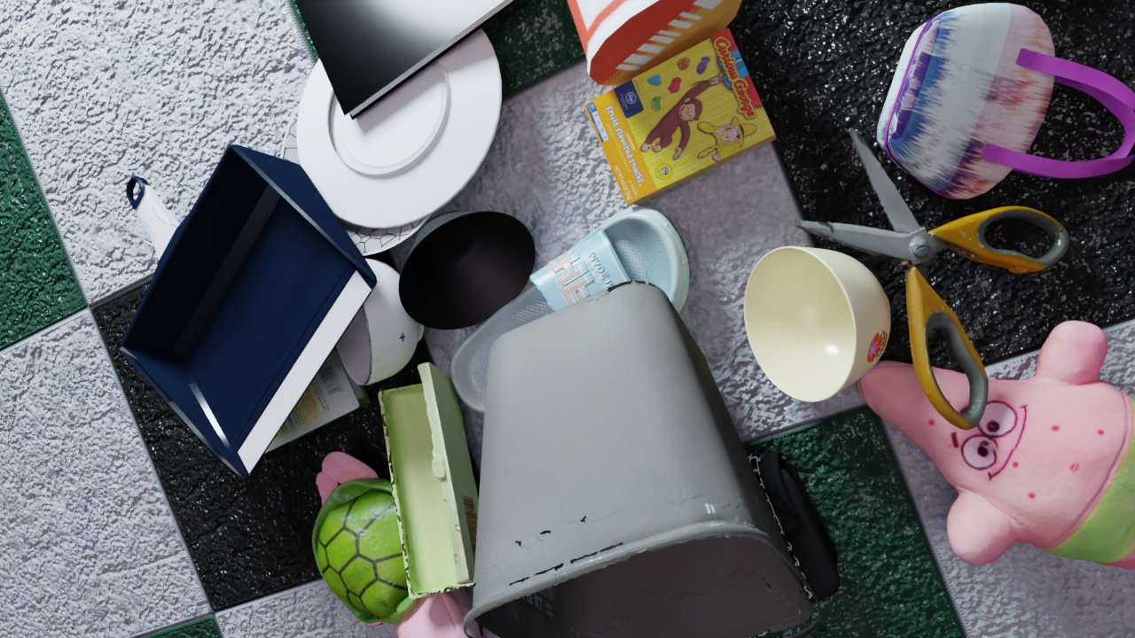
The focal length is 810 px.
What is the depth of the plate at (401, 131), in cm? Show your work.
Endpoints: (295, 123), (498, 123)
True size ≈ 17.5 cm
Size in pixels = 498 − 295 = 203 px
Depth = focal length × true size / size in pixels = 810 × 17.5 / 203 = 69.8 cm
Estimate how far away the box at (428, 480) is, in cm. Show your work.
Endpoints: (419, 365), (455, 589)
True size ≈ 19.7 cm
Size in pixels = √((455 − 419)² + (589 − 365)²) = 227 px
Depth = focal length × true size / size in pixels = 810 × 19.7 / 227 = 70.3 cm
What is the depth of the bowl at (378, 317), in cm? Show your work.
Endpoints: (396, 271), (357, 384)
True size ≈ 10.7 cm
Size in pixels = √((396 − 357)² + (384 − 271)²) = 120 px
Depth = focal length × true size / size in pixels = 810 × 10.7 / 120 = 72.2 cm
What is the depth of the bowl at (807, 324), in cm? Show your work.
Endpoints: (816, 248), (816, 402)
True size ≈ 11.8 cm
Size in pixels = 402 − 248 = 154 px
Depth = focal length × true size / size in pixels = 810 × 11.8 / 154 = 62.1 cm
